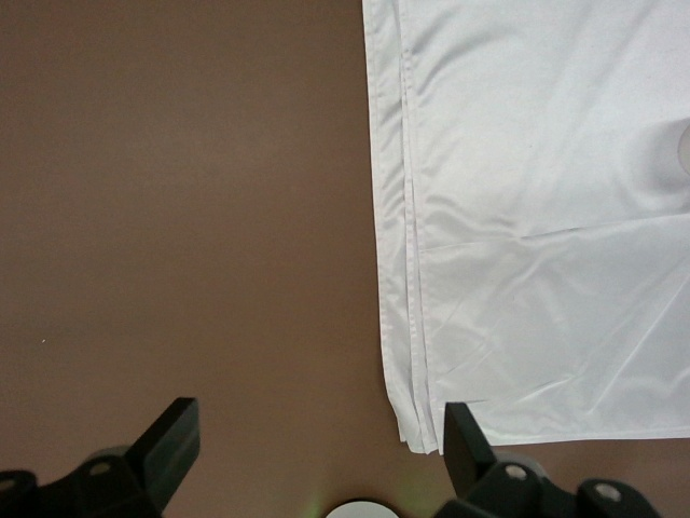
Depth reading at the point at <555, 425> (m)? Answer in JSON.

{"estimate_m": 0.650}

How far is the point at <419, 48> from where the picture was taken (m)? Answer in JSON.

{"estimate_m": 0.535}

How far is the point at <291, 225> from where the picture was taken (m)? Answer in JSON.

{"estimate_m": 0.589}

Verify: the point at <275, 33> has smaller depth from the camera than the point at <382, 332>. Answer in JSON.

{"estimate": true}

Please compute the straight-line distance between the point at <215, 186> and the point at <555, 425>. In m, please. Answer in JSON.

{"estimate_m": 0.629}

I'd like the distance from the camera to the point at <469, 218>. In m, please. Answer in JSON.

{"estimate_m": 0.583}

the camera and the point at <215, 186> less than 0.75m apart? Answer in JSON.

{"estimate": true}

